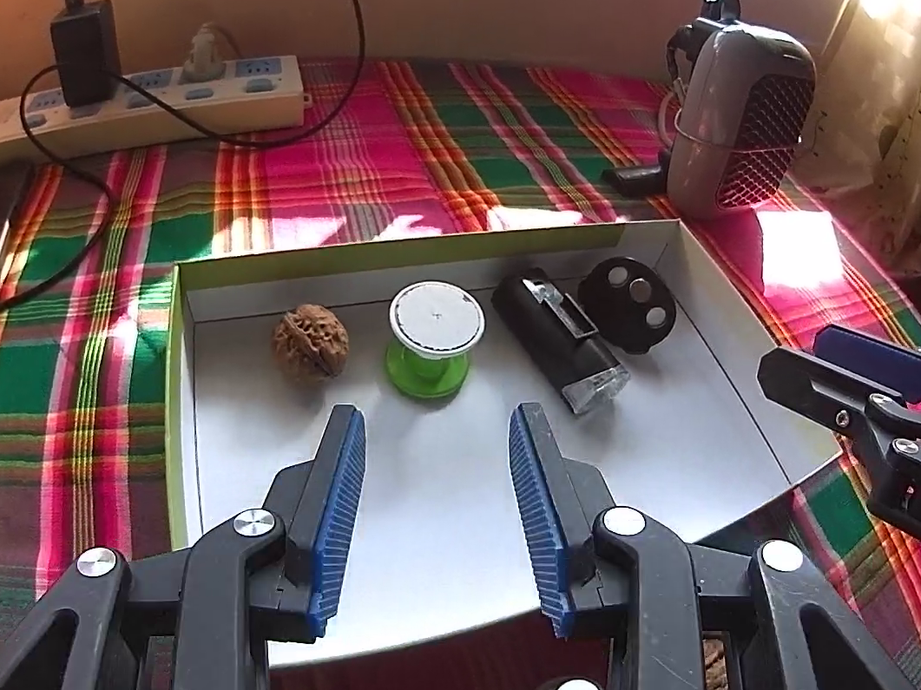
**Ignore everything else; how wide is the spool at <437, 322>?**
28 millimetres

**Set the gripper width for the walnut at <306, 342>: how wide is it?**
28 millimetres

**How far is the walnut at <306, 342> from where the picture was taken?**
185 millimetres

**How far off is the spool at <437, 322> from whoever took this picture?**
189 millimetres

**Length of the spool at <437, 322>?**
45 millimetres

